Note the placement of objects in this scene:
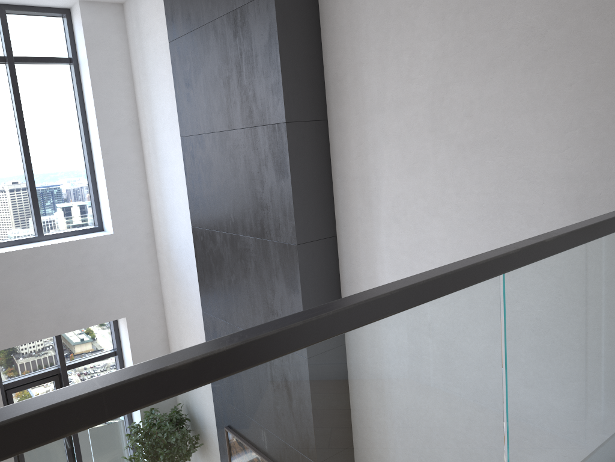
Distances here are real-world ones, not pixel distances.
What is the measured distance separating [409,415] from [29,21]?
19.6ft

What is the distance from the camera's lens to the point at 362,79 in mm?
3014

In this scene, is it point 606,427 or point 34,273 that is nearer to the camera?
point 606,427

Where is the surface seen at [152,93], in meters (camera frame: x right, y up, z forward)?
(-1.57, 1.40, 5.42)

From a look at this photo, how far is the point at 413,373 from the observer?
1.15m

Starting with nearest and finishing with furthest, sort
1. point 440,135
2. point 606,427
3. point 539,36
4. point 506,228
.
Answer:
point 606,427
point 539,36
point 506,228
point 440,135

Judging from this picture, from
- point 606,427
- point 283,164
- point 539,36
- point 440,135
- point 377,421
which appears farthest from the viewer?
point 283,164

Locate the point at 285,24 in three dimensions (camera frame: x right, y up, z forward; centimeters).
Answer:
(-13, 119, 307)

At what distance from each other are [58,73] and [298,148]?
386cm

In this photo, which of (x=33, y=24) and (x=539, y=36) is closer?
(x=539, y=36)

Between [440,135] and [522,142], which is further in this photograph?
[440,135]

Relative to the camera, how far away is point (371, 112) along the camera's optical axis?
300 centimetres

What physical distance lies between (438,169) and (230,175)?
162cm

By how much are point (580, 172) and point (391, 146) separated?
1.04 metres

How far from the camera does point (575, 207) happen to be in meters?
2.17

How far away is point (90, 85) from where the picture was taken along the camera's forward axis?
555 cm

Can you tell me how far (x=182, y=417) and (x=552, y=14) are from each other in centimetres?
208

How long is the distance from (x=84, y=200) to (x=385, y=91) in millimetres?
4316

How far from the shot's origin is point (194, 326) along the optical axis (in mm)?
5585

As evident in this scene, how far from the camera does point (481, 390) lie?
4.31 feet

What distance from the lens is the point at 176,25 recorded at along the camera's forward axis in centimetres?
404

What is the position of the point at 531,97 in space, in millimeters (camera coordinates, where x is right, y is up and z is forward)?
(942, 563, 2242)

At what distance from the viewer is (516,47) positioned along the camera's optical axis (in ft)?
7.40
